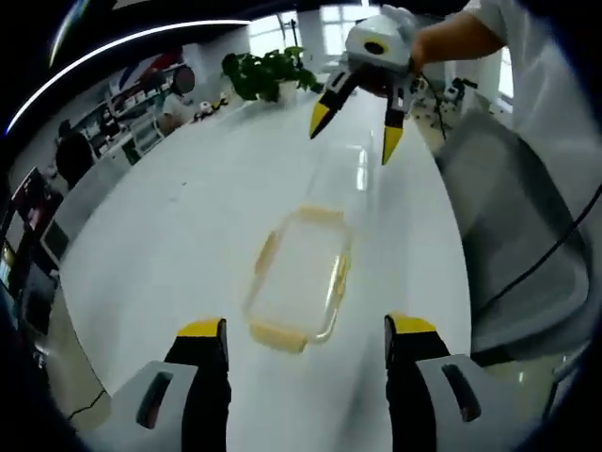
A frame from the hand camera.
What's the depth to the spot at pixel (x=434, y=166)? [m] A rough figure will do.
0.37 metres.
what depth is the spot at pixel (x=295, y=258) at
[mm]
Approximately 263 millimetres.
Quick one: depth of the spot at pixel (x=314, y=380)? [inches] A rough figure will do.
Somewhere near 6 inches.
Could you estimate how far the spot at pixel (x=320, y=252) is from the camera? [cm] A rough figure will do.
The depth is 27 centimetres.
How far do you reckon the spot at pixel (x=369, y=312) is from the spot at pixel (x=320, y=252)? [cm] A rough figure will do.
Around 10 centimetres.
